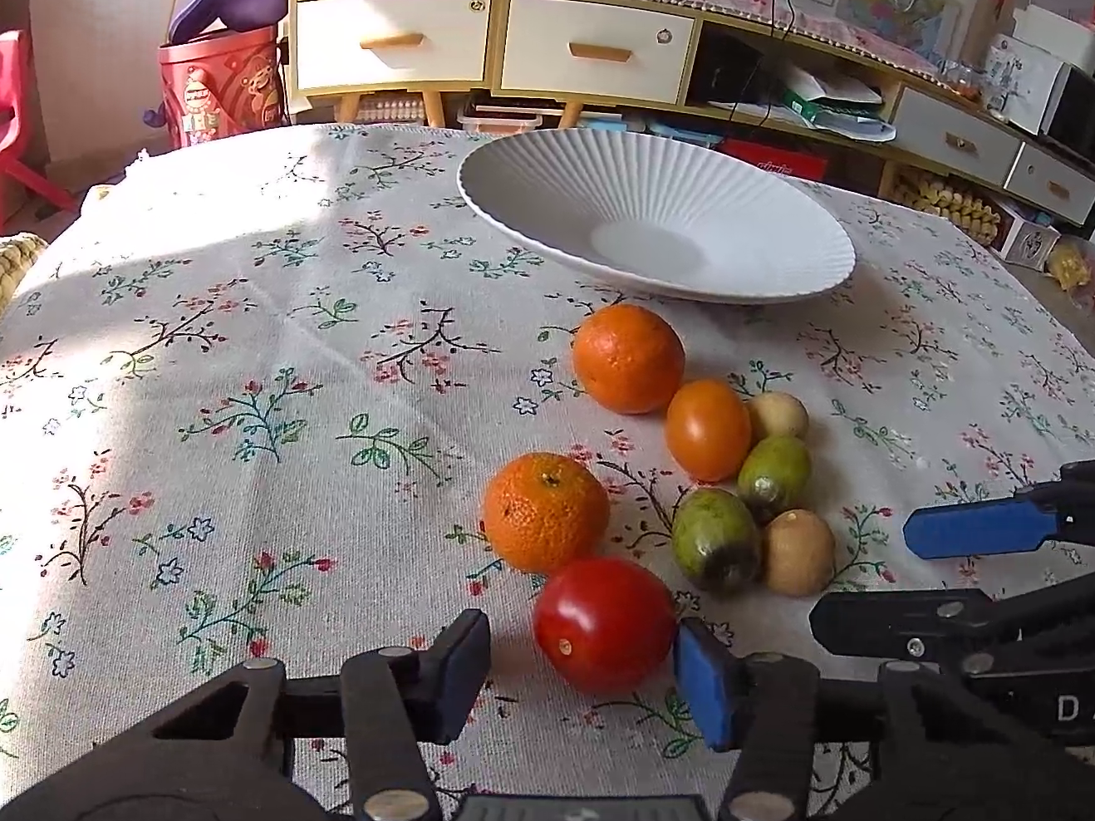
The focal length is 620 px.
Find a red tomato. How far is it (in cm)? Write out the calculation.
Pixel: (606, 622)
Opposite edges: (562, 569), (649, 674)
Apparent span = √((649 − 562)² + (674 − 569)²) = 136 px
True span ≈ 3.4 cm
Distance = focal length × true span / apparent span = 620 × 3.4 / 136 = 15.5 cm
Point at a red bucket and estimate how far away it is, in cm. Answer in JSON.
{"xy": [218, 79], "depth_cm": 82.6}
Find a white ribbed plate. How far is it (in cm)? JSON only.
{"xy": [634, 210], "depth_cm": 34.3}
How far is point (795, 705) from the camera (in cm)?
8.3
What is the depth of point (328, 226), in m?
0.31
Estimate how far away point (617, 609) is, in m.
0.15
